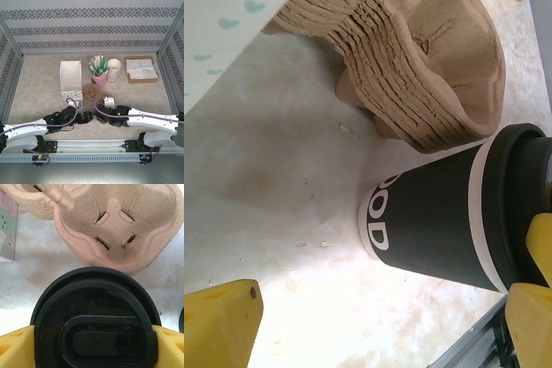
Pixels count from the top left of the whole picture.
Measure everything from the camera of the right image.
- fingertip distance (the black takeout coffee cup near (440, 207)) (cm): 6.8
